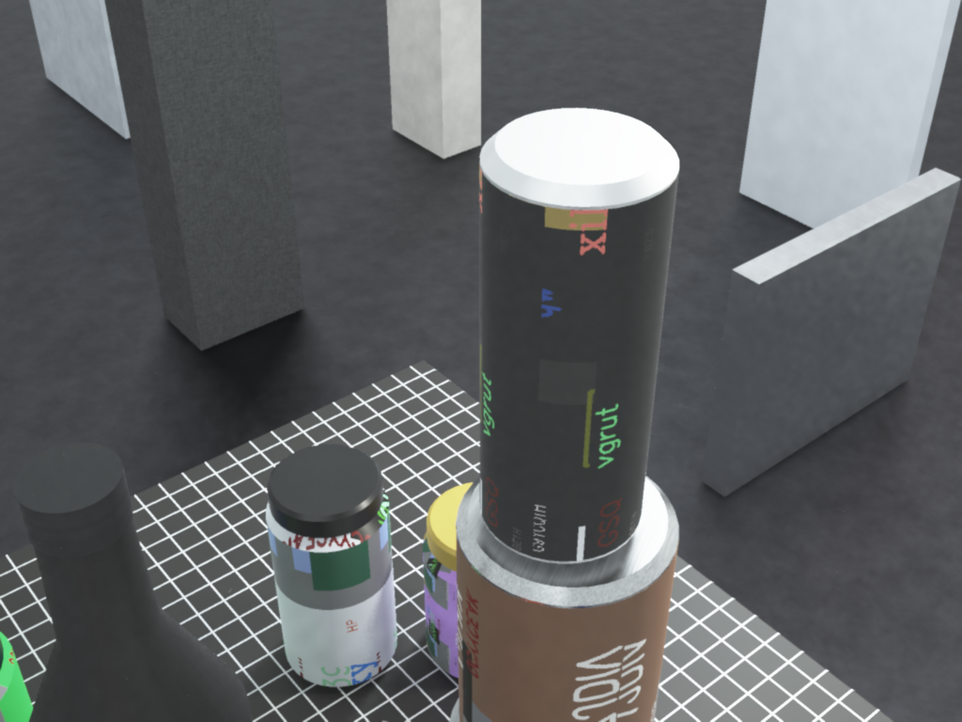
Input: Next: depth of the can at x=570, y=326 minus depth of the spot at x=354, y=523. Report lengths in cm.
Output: -26.3
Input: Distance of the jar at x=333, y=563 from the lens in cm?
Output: 59.1
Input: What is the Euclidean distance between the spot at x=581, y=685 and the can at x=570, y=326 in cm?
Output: 13.7
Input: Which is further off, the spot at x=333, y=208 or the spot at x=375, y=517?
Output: spot at x=333, y=208
